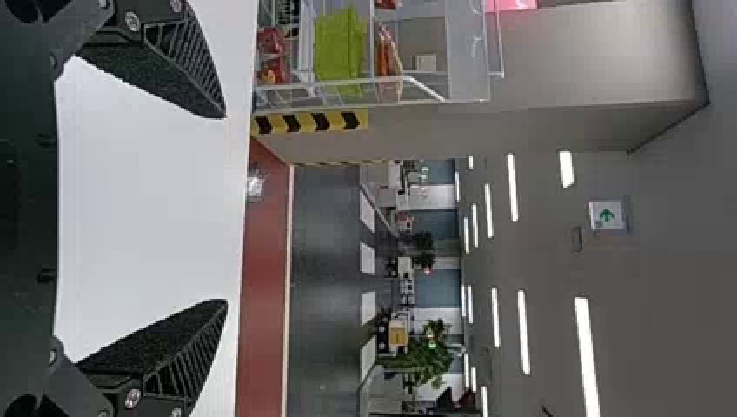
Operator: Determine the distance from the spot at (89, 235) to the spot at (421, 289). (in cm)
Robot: about 1155 cm
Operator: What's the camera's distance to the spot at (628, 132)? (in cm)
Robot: about 256 cm
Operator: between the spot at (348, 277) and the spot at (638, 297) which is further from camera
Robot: the spot at (348, 277)
